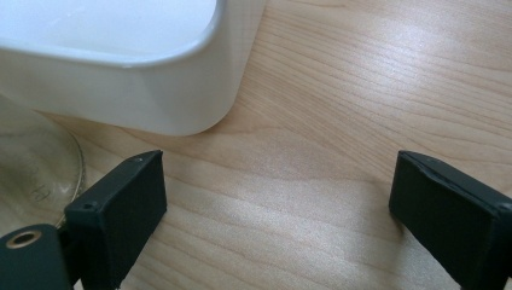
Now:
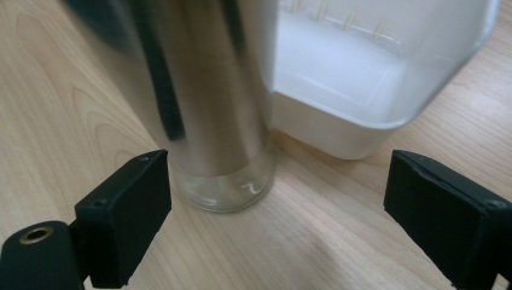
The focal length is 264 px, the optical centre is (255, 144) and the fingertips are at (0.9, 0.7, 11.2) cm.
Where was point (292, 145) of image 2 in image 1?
[117, 136]
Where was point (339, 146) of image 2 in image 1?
[157, 115]
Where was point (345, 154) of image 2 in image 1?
[181, 126]
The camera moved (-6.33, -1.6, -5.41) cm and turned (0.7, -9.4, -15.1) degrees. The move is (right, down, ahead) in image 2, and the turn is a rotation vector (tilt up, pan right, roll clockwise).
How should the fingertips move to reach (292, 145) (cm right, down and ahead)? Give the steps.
Same point in image 1: (117, 136)
Lens distortion: small
With the camera's turn undone = (117, 136) rotated by (-0.7, 9.4, 15.1) degrees = (174, 112)
Shift in x = 174 − 292 = -118 px
Pixels from centre = 174 − 255 = -81 px
Depth = (focal length × move right − pixels from centre × move ahead) ÷ shift = (264 × (-6.33) − (-81) × (-5.41)) ÷ (-118) = (-1671.12 − 438.21) ÷ (-118) = -2109.33 ÷ (-118) = 17.9 cm
Right of the camera = (x − centre x) × depth ÷ focal length = (292 − 255) × 17.9 ÷ 264 = 2.5 cm
Down from the camera = (y − centre y) × depth ÷ focal length = (145 − 144) × 17.9 ÷ 264 = 0.1 cm
From the fingertips = (right, down, depth) − fingertips = (2.5, 0.1, 17.9) − (0.9, 0.7, 11.2) = (1.6, -0.6, 6.7) cm
Between the fingers? no
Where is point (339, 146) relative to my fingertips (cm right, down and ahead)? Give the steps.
Same point in image 1: (157, 115)
Lens distortion: small
With the camera's turn undone = (157, 115) rotated by (-0.7, 9.4, 15.1) degrees = (213, 101)
Shift in x = 213 − 339 = -126 px
Pixels from centre = 213 − 255 = -42 px
Depth = (focal length × move right − pixels from centre × move ahead) ÷ shift = (264 × (-6.33) − (-42) × (-5.41)) ÷ (-126) = (-1671.12 − 227.22) ÷ (-126) = -1898.34 ÷ (-126) = 15.1 cm
Right of the camera = (x − centre x) × depth ÷ focal length = (339 − 255) × 15.1 ÷ 264 = 4.8 cm
Down from the camera = (y − centre y) × depth ÷ focal length = (146 − 144) × 15.1 ÷ 264 = 0.1 cm
From the fingertips = (right, down, depth) − fingertips = (4.8, 0.1, 15.1) − (0.9, 0.7, 11.2) = (3.9, -0.6, 3.9) cm
Between the fingers? no
